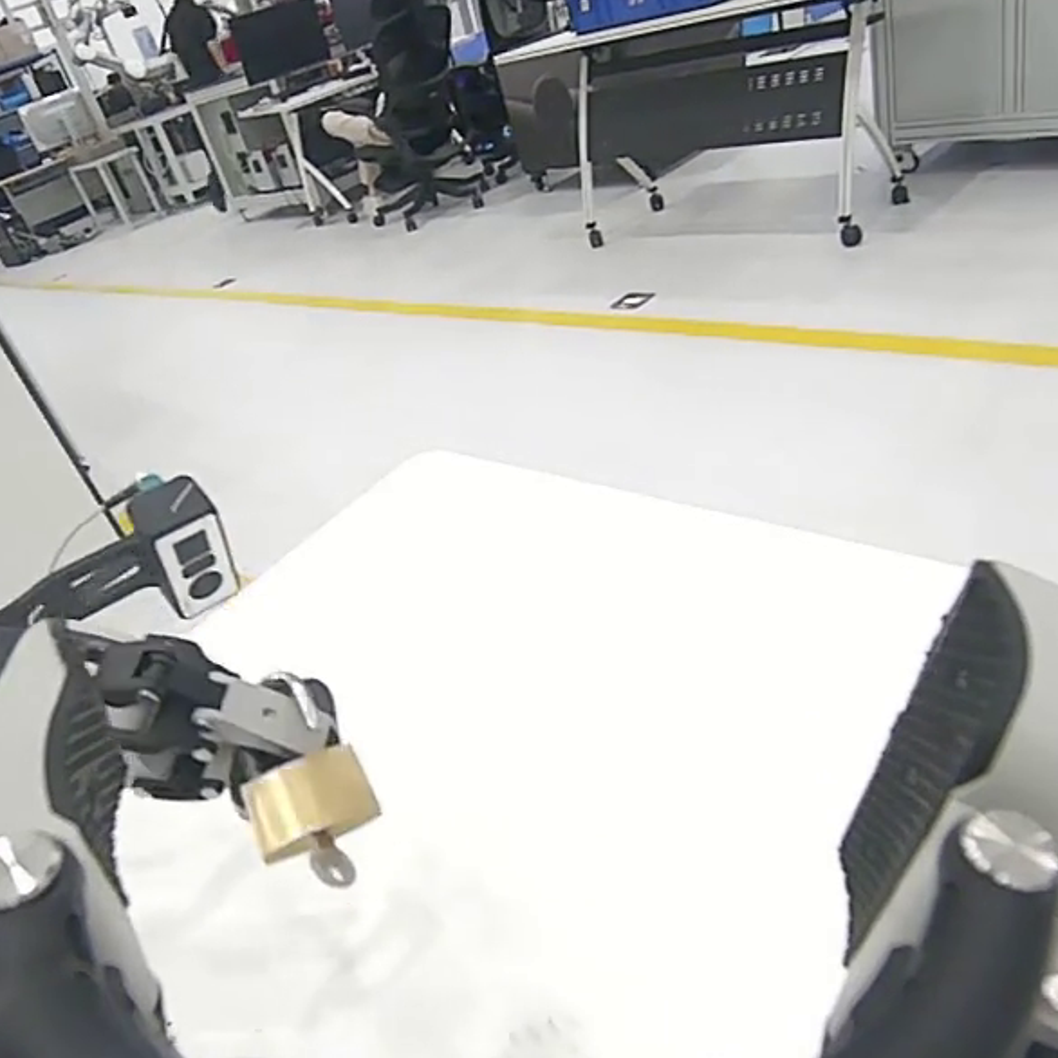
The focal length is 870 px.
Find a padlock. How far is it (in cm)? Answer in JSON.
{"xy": [309, 800], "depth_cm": 31.5}
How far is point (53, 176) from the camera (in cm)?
608.2
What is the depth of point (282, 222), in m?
5.81
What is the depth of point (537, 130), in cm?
432.6
